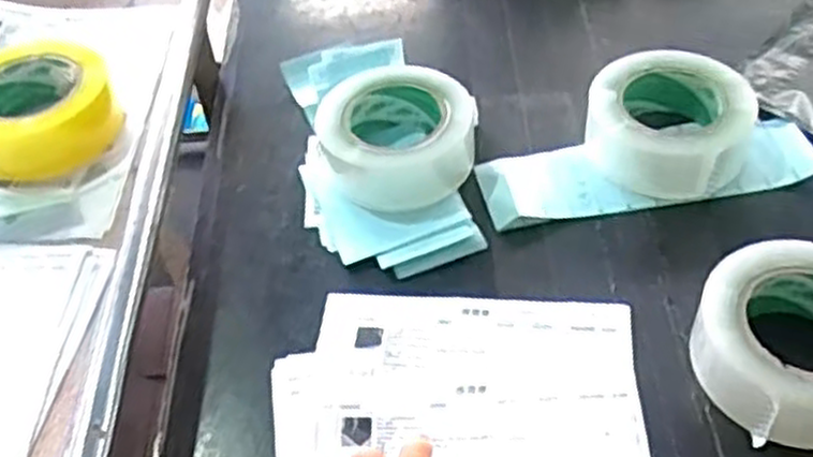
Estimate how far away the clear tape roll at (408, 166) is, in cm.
67.0
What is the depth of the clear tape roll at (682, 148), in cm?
66.1
